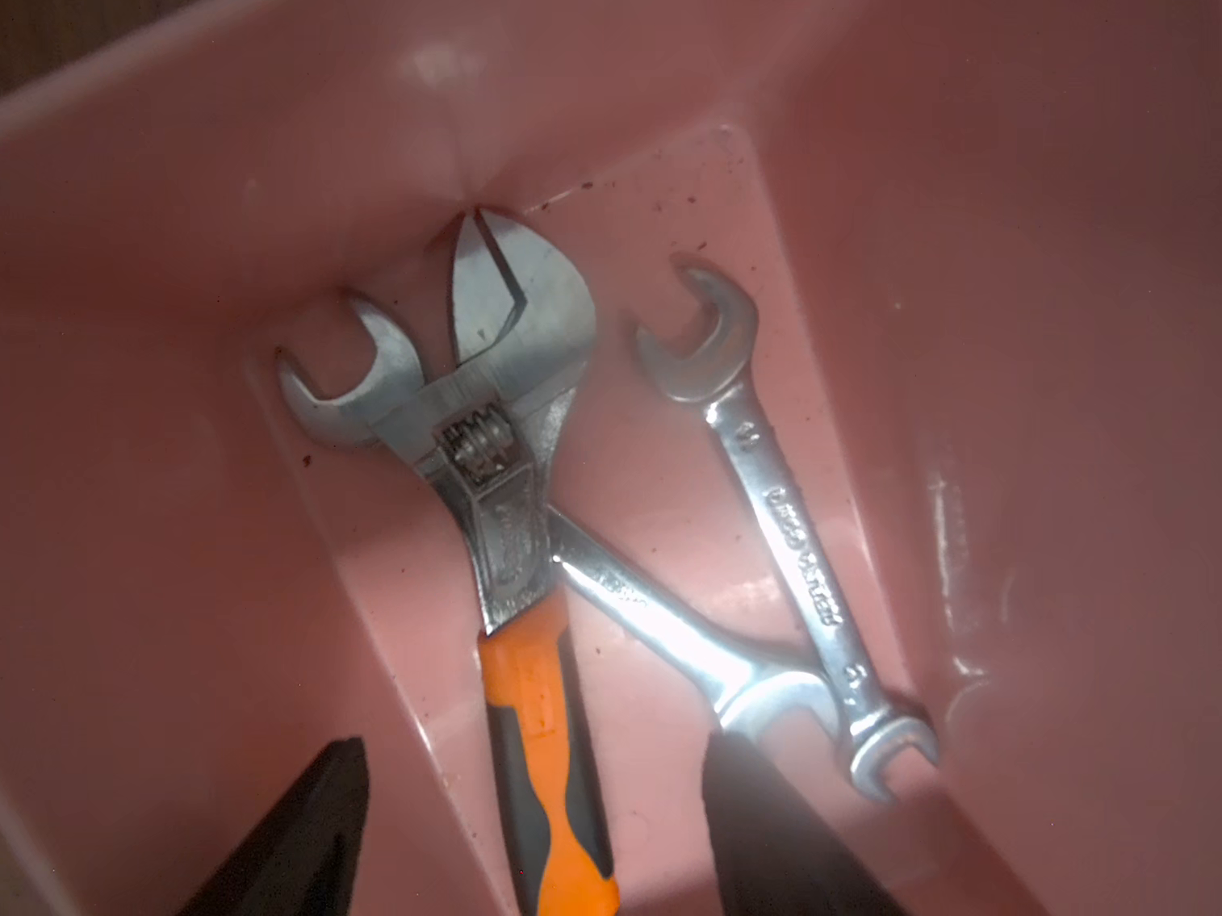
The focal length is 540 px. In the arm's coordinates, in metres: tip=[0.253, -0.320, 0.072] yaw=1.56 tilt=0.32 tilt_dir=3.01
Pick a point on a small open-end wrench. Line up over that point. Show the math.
Small open-end wrench: pixel (705, 379)
Spot straight below the gripper: (538, 626)
Error right in the image ≈ 0.043 m
Error up in the image ≈ 0.057 m
Image right, in the arm's axes = (cos(yaw), sin(yaw)) = (cos(1.56), sin(1.56)) = (0.011, 1.000)
Image up, in the arm's axes = (-sin(yaw), cos(yaw)) = (-1.000, 0.011)
Move = error right · image right + error up · image up = 0.043 · (0.011, 1.000) + 0.057 · (-1.000, 0.011) = (-0.057, 0.044) m
New position = tip + move = (0.253, -0.320) + (-0.057, 0.044) = (0.196, -0.276) m
Distance to move = √((-0.057)² + 0.044²) = 0.072 m
Lined up already (within 0.02 m)? 0.072 ≥ 0.02, so no
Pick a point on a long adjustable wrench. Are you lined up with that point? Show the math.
Long adjustable wrench: pixel (474, 426)
Spot straight below the gripper: (538, 626)
Error right in the image ≈ -0.016 m
Error up in the image ≈ 0.047 m
Image right, in the arm's axes = (cos(yaw), sin(yaw)) = (cos(1.56), sin(1.56)) = (0.011, 1.000)
Image up, in the arm's axes = (-sin(yaw), cos(yaw)) = (-1.000, 0.011)
Move = error right · image right + error up · image up = -0.016 · (0.011, 1.000) + 0.047 · (-1.000, 0.011) = (-0.047, -0.015) m
New position = tip + move = (0.253, -0.320) + (-0.047, -0.015) = (0.206, -0.335) m
Distance to move = √((-0.047)² + (-0.015)²) = 0.049 m
Lined up (within 0.02 m)? 0.049 ≥ 0.02, so no
